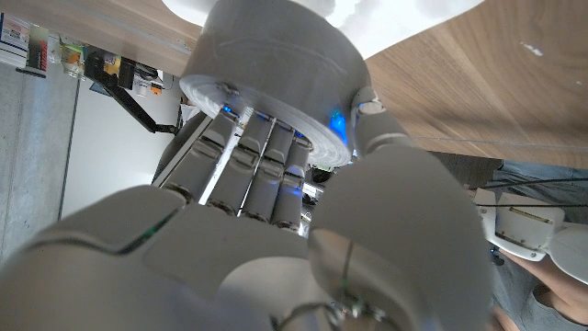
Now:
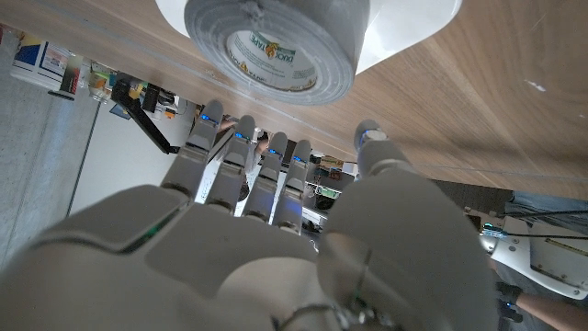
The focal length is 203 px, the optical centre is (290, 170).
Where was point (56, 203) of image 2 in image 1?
[48, 186]
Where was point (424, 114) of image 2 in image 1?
[414, 84]
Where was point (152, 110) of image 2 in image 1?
[130, 87]
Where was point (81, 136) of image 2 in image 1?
[64, 116]
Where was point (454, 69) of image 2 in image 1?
[444, 32]
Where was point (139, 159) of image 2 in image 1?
[128, 138]
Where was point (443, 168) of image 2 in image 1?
[435, 140]
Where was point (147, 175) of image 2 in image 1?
[139, 154]
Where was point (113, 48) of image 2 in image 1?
[70, 16]
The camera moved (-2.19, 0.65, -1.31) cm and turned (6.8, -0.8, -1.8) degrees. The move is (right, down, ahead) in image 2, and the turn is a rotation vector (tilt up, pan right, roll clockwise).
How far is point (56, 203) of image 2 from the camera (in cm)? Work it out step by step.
In image 1: (48, 186)
Lens distortion: small
Corrected for the turn = (48, 186) rotated by (-6.8, 0.8, 1.8) degrees = (51, 202)
Shift in x = 51 - 56 = -5 px, too small to triangulate
Depth by eye ≈ 154.7 cm
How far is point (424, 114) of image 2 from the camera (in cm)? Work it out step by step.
In image 1: (414, 84)
Lens distortion: small, but non-square pixels can throw off triangulation
Depth by eye ≈ 31.2 cm
